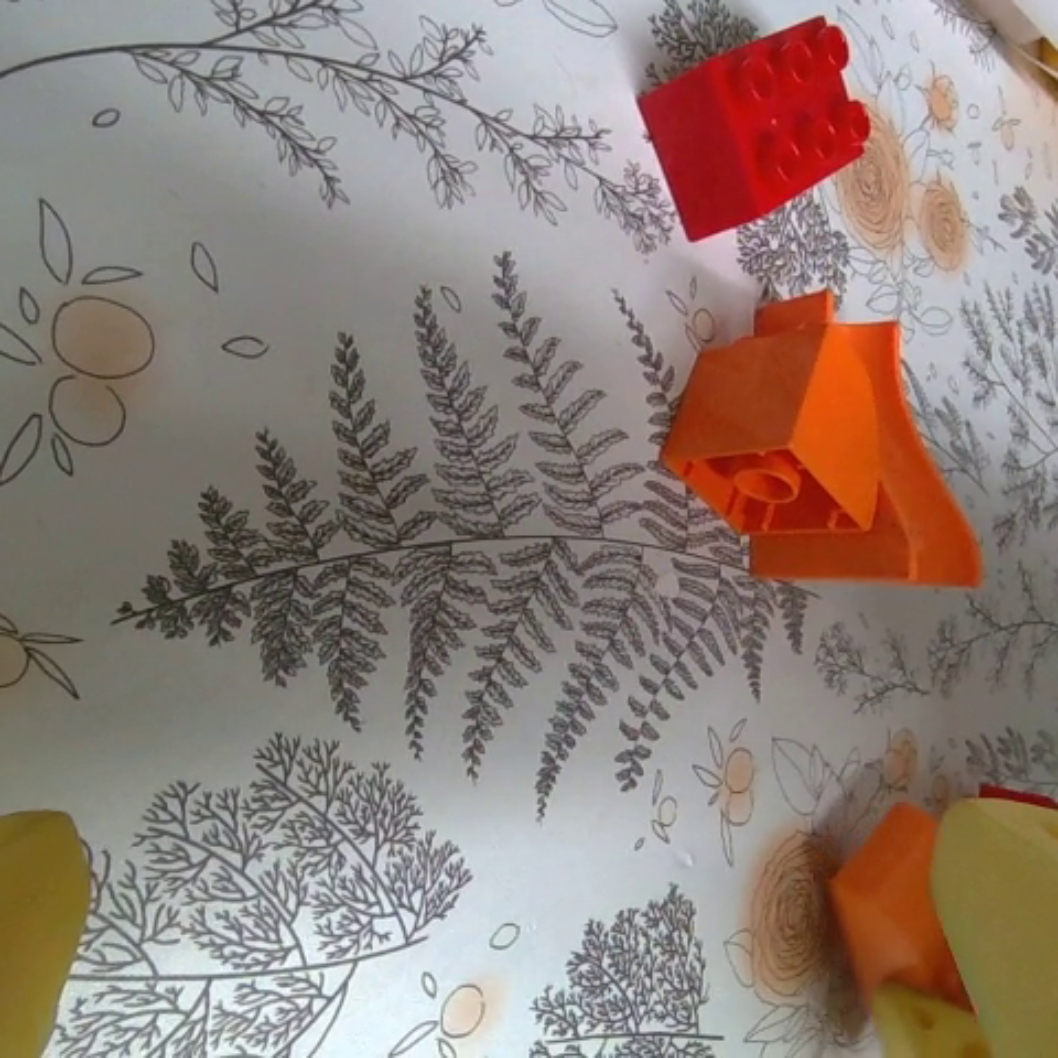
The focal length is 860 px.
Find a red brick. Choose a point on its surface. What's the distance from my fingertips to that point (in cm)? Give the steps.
Where the fingertips would meet: at (509, 844), depth ≈ 9.4 cm
Red brick: at (750, 122), depth ≈ 17.0 cm
Forward = object depth - fingertip depth = 17.0 - 9.4 = 7.6 cm
Right of the fingertips ≈ 5.0 cm
Down from the fingertips ≈ -11.6 cm
Distance = sqrt(forward^2 + right^2 + down^2) = sqrt(7.6^2 + 5.0^2 + (-11.6)^2) = 14.7 cm
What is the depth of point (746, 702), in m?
0.195
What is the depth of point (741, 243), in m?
0.199
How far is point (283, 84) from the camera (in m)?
0.130
